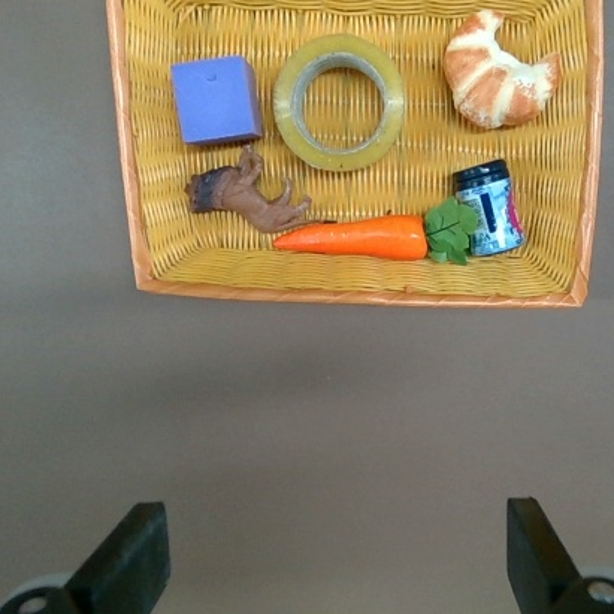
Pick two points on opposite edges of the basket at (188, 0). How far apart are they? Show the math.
Actual size ≈ 39.2 cm
Opposite edges: (117, 119), (600, 126)
Size in the image = √((600 − 117)² + (126 − 119)²) = 483 px
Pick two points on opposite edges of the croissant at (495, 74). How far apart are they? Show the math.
Actual size ≈ 9.5 cm
Opposite edges: (450, 42), (542, 108)
Size in the image = √((542 − 450)² + (108 − 42)²) = 113 px
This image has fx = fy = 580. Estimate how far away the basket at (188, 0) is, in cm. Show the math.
Depth = focal length × actual size / size in the image = 580 × 39.2 / 483 = 47.1 cm
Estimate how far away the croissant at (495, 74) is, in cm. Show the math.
Depth = focal length × actual size / size in the image = 580 × 9.5 / 113 = 48.8 cm
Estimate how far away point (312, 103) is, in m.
0.529
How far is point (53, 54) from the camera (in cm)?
52.8
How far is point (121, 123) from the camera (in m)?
0.466
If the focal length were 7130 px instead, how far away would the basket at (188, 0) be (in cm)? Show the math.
Depth = focal length × actual size / size in the image = 7130 × 39.2 / 483 = 578.7 cm
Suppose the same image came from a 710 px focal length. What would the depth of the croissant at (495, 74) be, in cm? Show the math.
Depth = focal length × actual size / size in the image = 710 × 9.5 / 113 = 59.7 cm
